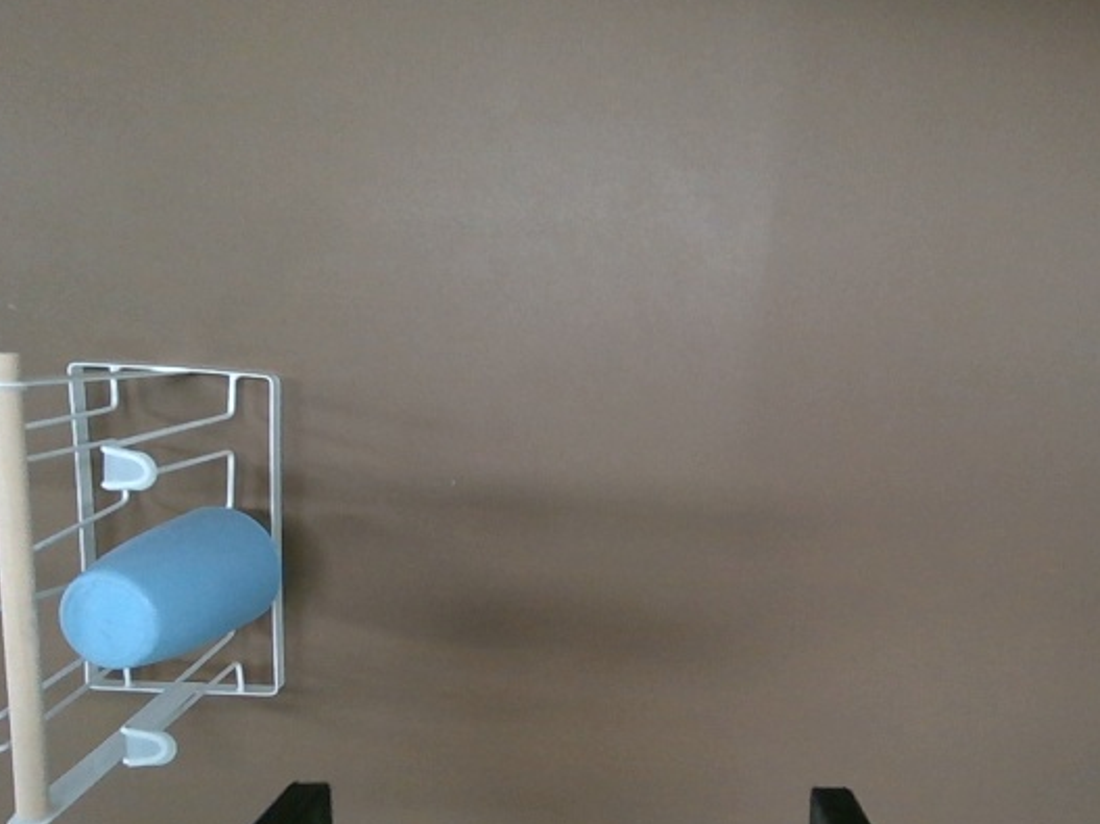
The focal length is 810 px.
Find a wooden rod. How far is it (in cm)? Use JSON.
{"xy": [5, 422], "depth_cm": 36.8}
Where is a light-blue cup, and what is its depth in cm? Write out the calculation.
Position in the image: (195, 578)
Edges: (69, 640), (269, 541)
Size in the image = √((269 - 69)² + (640 - 541)²) = 223 px
Physical size ≈ 12.5 cm
Distance from the camera = focal length × physical size / size in the image = 810 × 12.5 / 223 = 45.4 cm
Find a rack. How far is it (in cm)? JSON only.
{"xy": [168, 439], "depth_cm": 53.9}
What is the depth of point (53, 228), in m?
0.508
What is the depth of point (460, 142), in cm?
50.6
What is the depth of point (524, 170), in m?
0.511
